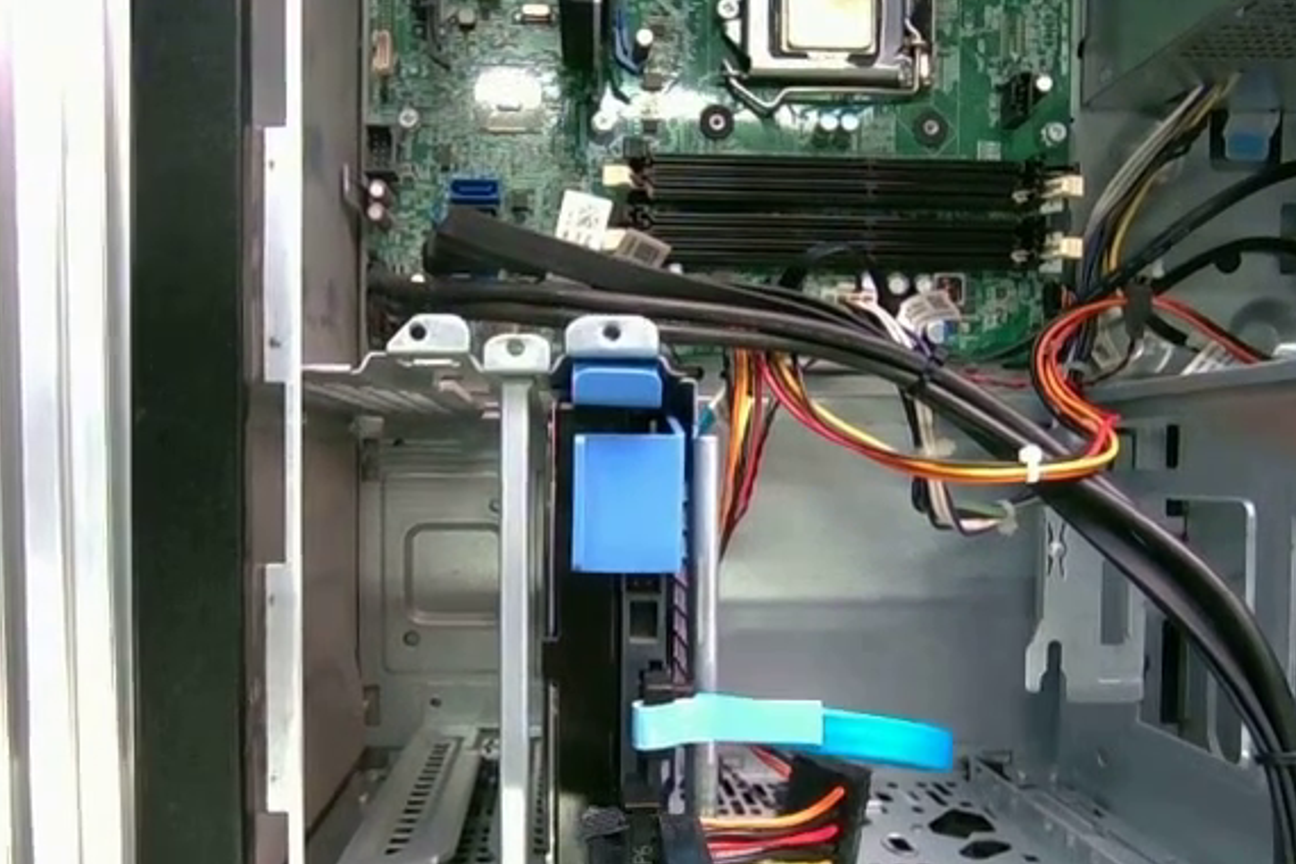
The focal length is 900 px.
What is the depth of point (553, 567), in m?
0.173
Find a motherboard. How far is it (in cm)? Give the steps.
Pixel: (774, 101)
Edge pixels: (367, 147), (1069, 147)
Size in pixels = 1069 - 367 = 702 px
True size ~ 24.4 cm
Distance from the camera = focal length * true size / size in pixels = 900 * 24.4 / 702 = 31.3 cm
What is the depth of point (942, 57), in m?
0.311
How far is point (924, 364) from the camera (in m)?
0.251
